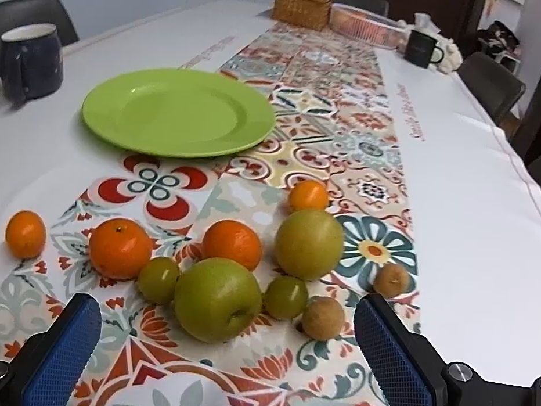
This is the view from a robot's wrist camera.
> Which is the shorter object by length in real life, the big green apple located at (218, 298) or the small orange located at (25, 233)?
The small orange.
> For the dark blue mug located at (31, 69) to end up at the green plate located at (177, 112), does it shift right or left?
Right.
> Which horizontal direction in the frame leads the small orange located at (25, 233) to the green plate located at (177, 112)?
Right.
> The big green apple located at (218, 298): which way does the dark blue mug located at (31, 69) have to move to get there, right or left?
Right.
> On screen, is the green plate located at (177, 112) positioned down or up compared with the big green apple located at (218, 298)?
Up.
